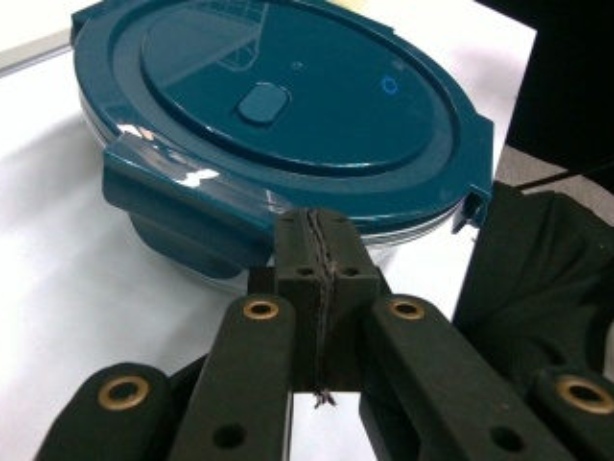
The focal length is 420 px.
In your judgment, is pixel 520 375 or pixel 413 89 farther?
pixel 520 375

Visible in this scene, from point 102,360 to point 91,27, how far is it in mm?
110

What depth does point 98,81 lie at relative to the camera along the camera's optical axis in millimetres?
110

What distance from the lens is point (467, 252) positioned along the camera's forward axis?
0.218 m

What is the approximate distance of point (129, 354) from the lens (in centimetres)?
13.7

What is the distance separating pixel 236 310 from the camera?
0.216 feet

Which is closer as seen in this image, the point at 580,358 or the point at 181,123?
the point at 181,123

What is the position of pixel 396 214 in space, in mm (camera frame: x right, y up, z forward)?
(22, 4, 108)

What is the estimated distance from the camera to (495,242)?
0.326m

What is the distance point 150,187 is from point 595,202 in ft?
5.352

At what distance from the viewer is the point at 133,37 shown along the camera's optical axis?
138 mm

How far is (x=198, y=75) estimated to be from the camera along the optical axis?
0.123m

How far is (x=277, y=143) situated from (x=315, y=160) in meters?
0.011

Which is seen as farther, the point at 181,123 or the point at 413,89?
the point at 413,89

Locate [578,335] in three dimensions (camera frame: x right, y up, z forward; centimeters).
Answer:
(16.3, -6.3, 26.5)

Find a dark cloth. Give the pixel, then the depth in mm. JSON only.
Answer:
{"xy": [555, 289], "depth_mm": 300}

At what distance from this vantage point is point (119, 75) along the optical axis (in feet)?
0.387

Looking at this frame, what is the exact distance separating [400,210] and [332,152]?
23 mm
